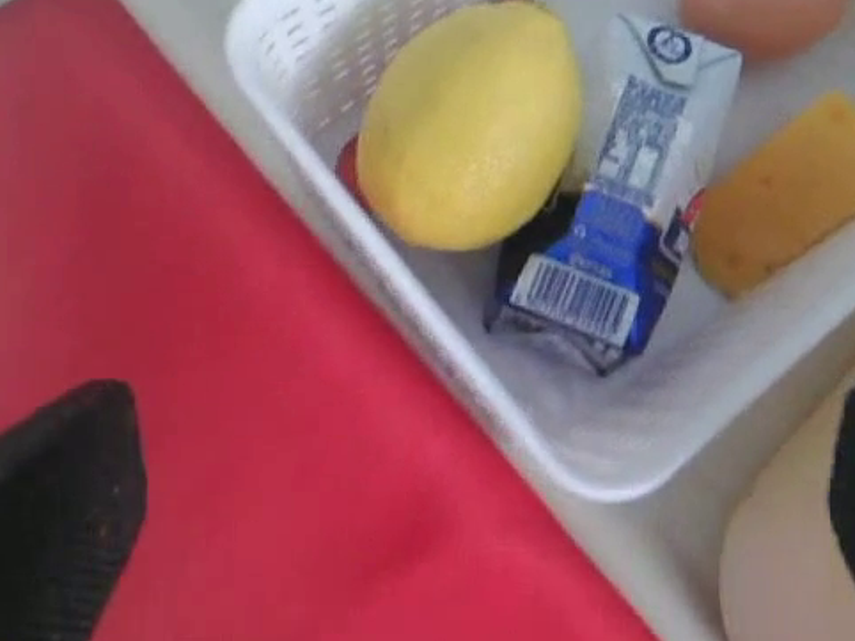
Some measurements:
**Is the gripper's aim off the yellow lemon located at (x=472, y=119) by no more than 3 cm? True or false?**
True

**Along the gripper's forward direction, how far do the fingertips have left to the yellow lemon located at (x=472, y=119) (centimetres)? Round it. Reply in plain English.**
Looking down the gripper's axis, the fingertips are behind the yellow lemon located at (x=472, y=119) by 11 cm.

